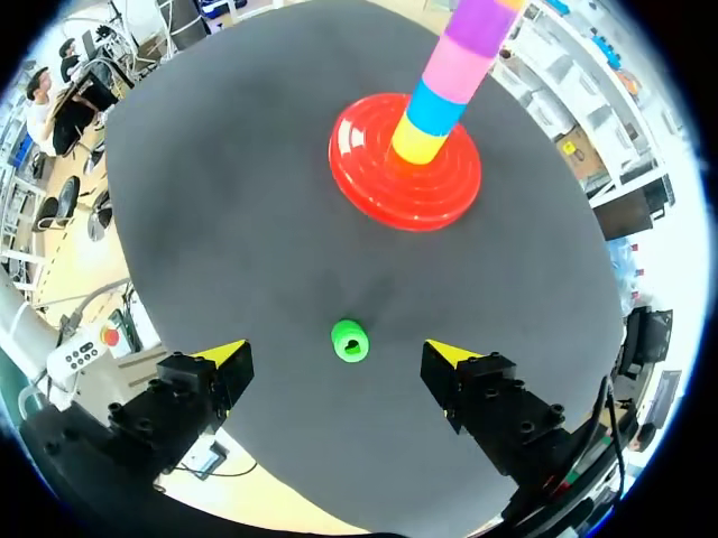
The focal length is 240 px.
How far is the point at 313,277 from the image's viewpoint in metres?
0.213

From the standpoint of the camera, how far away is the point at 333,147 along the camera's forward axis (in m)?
0.212

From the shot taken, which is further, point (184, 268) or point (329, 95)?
point (329, 95)

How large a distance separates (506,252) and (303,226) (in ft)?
0.736

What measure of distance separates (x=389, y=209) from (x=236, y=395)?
18.1cm

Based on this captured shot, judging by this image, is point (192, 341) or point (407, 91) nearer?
point (192, 341)

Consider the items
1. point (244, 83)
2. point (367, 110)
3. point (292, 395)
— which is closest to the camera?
point (292, 395)

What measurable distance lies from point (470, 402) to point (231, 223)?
0.235m

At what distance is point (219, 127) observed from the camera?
0.758 ft

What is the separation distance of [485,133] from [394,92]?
0.136 m

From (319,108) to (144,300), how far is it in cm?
30.9

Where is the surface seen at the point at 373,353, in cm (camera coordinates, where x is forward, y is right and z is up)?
(20.6, 2.5, -8.5)

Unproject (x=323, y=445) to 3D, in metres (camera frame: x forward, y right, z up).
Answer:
(0.190, -0.022, -0.190)

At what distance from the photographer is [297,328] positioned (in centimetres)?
20.6

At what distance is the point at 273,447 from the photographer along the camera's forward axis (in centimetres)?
18.7

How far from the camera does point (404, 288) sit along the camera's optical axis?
215 mm

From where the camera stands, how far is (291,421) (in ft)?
0.632

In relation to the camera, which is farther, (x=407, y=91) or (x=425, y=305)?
(x=407, y=91)

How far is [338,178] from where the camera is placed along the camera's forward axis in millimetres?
217

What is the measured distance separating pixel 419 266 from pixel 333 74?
0.277 meters

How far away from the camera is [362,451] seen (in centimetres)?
19.0

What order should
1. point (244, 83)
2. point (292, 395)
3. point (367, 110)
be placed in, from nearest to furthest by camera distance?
point (292, 395)
point (367, 110)
point (244, 83)

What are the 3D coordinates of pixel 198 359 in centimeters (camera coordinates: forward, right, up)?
(7.1, -5.5, -3.6)
